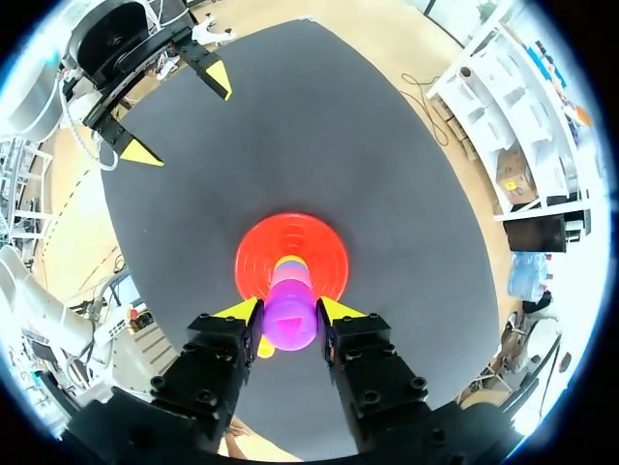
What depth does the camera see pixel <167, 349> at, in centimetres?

About 45.9 centimetres.

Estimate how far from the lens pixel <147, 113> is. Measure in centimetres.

About 31.9 centimetres.

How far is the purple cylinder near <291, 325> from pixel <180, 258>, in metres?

About 0.297 metres.

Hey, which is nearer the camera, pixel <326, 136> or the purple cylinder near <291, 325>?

The purple cylinder near <291, 325>.

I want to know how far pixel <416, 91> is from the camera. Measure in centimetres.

About 110.4 centimetres.

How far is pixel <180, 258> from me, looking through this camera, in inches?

About 12.1 inches.

